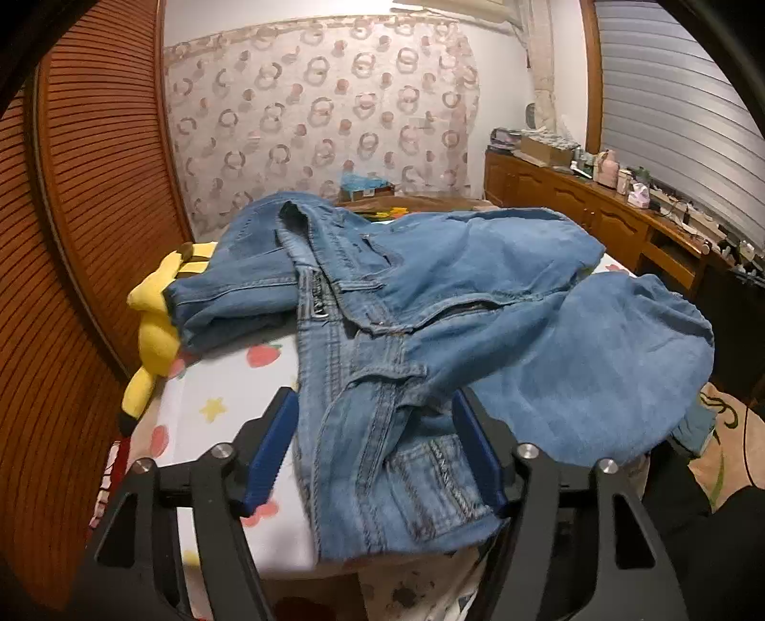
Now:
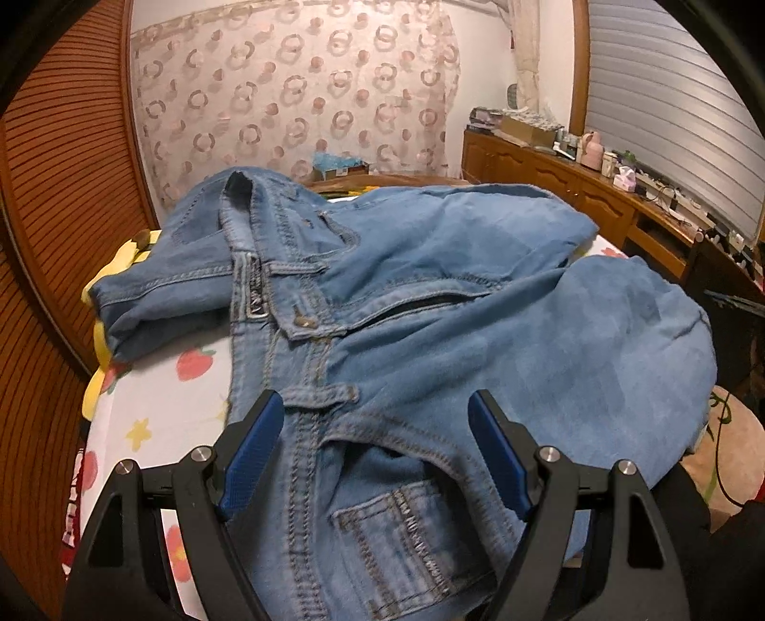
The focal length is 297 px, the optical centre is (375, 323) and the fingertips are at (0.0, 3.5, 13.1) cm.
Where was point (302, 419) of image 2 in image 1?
[383, 387]
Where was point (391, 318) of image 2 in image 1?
[444, 319]
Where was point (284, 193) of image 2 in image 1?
[333, 221]
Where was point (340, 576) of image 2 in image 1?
[390, 504]
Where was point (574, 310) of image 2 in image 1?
[584, 317]
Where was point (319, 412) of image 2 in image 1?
[396, 382]
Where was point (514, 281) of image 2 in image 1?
[534, 294]
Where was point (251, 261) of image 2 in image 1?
[312, 273]
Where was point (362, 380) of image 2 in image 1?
[427, 361]
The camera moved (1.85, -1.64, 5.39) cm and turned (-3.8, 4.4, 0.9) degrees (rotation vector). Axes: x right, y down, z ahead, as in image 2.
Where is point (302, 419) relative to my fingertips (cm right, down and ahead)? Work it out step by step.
Same point in image 1: (383, 387)
Lens distortion: too large to triangulate
Depth by eye ≈ 13.6 cm
Right of the camera ≈ -3.5 cm
Down from the camera ≈ 4.7 cm
Offset = (right, down, depth) - fingertips = (-3.5, 4.7, 13.6) - (0.0, 3.5, 13.1) = (-3.5, 1.2, 0.5) cm
Between the fingers? maybe
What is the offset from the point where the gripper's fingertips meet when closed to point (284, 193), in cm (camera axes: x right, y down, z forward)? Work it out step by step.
Same point in image 1: (333, 221)
Lens distortion: too large to triangulate
Depth by eye ≈ 30.1 cm
Right of the camera ≈ -10.3 cm
Down from the camera ≈ -14.7 cm
Offset = (right, down, depth) - fingertips = (-10.3, -14.7, 30.1) - (0.0, 3.5, 13.1) = (-10.3, -18.2, 17.0) cm
Between the fingers? no
